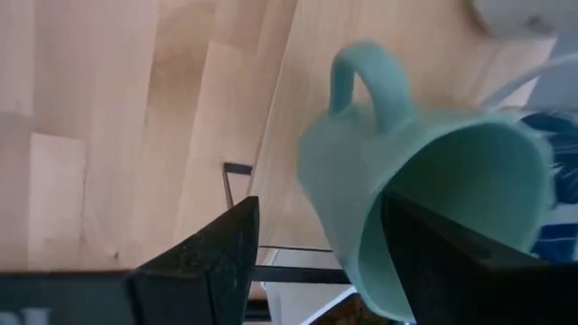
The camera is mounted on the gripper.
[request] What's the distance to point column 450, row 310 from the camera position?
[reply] That's 2.7 inches.
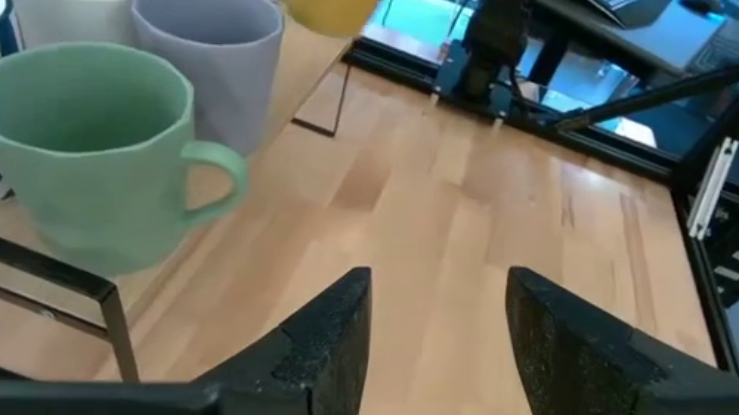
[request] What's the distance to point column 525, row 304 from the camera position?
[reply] That's 3.6 inches.
